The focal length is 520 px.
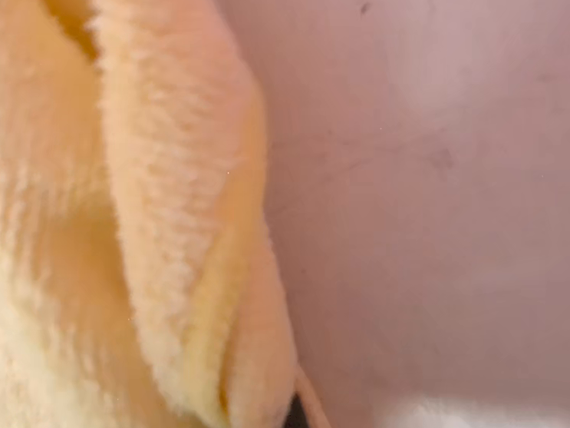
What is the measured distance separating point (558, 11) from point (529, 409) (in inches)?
2.54

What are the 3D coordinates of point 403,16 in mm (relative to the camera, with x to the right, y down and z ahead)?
(19, -30, 79)

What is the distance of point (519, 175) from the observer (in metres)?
0.082

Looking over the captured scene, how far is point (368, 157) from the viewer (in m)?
0.091

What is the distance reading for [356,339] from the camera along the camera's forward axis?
0.108 meters

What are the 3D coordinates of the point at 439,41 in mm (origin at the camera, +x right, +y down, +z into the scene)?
(24, -26, 78)

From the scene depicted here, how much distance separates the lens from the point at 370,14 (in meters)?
0.081

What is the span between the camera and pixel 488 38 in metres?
0.076

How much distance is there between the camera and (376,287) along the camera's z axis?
0.101 metres

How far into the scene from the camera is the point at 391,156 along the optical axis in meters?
0.089

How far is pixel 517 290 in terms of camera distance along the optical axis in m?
0.090

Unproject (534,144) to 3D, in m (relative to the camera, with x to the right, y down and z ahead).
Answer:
(0.039, -0.011, 0.080)

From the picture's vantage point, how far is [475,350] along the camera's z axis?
0.098m
